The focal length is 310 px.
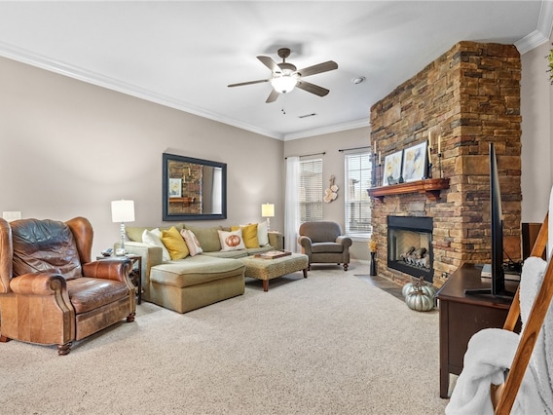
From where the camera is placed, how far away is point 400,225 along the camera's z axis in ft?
14.9

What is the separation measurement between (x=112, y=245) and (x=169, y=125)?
2064 millimetres

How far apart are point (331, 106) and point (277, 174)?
233 cm

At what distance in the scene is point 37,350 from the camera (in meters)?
2.35

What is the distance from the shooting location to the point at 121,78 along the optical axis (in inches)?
159

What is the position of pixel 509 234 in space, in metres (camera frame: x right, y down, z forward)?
(2.47, 0.28, 3.37)

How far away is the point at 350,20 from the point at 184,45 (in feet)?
5.63

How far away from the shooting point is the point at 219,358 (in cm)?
224

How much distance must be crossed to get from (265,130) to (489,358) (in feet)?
20.2

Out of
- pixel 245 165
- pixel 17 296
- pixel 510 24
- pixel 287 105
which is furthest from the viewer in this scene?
pixel 245 165

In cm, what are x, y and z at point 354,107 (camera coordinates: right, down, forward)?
(136, -173, 541)

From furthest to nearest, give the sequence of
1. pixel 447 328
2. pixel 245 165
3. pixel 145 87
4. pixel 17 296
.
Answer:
pixel 245 165
pixel 145 87
pixel 17 296
pixel 447 328

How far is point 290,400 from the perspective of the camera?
1763 mm

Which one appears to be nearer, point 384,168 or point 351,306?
point 351,306

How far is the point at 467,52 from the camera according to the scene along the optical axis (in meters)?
3.36

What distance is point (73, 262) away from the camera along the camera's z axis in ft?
9.83

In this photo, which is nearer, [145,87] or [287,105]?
[145,87]

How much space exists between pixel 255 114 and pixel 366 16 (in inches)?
122

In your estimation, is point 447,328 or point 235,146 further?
point 235,146

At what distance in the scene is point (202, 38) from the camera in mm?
3133

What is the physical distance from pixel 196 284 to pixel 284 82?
7.88 feet

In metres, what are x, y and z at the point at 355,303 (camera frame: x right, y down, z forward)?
(0.91, 1.11, 3.60)

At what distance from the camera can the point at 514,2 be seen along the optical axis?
272cm
